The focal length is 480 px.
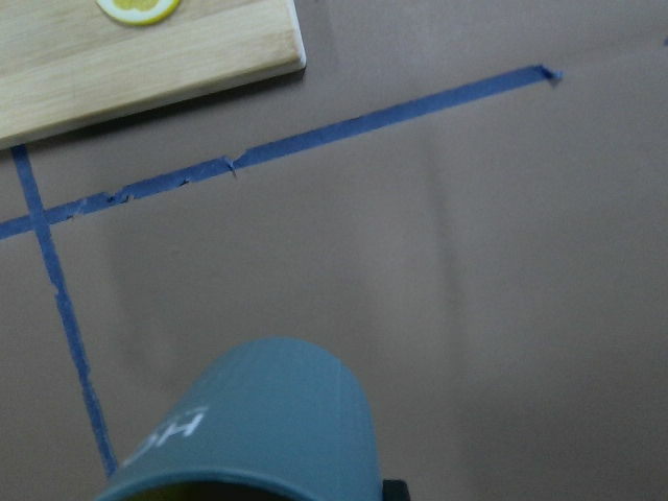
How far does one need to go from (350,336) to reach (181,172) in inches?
5.51

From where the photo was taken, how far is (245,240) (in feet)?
0.942

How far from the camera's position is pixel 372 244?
0.280m

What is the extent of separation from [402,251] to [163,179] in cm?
14.8

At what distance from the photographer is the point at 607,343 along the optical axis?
27.1 centimetres

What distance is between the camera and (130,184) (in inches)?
11.47

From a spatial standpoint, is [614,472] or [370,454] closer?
[370,454]

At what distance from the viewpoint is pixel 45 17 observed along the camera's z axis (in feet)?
0.900

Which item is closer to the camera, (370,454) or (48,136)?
(370,454)

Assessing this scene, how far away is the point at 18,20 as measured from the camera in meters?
0.276

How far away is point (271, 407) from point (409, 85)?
21.0 cm

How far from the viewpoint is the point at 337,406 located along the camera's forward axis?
0.133m

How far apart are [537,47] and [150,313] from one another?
0.890ft

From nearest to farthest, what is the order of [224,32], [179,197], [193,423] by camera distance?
[193,423] < [224,32] < [179,197]

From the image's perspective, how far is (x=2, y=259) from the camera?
0.993 feet

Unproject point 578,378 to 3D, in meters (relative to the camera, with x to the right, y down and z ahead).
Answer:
(0.138, 0.073, 0.273)

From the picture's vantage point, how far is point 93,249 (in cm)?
29.6

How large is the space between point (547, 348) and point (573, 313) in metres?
0.024

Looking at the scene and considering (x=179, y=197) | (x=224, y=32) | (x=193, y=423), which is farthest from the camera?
(x=179, y=197)

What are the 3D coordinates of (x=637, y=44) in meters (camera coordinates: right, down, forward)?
(0.164, -0.111, 0.260)

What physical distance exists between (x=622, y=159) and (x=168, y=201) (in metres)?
0.260

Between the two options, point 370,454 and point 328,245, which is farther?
point 328,245

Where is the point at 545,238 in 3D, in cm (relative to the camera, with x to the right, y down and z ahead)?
(11.8, -0.6, 27.1)
